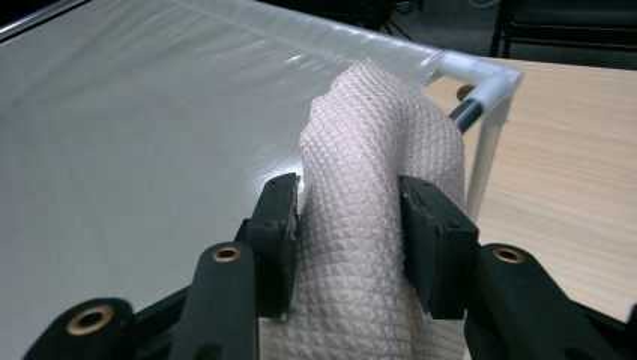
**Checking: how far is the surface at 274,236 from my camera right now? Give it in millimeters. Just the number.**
70

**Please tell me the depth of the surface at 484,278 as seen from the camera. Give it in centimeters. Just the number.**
6.4

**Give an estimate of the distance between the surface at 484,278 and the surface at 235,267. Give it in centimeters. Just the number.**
4.9

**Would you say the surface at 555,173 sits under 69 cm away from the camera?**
yes

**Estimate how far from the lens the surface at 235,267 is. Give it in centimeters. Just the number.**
6.4

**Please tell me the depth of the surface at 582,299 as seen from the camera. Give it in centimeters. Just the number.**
24.4

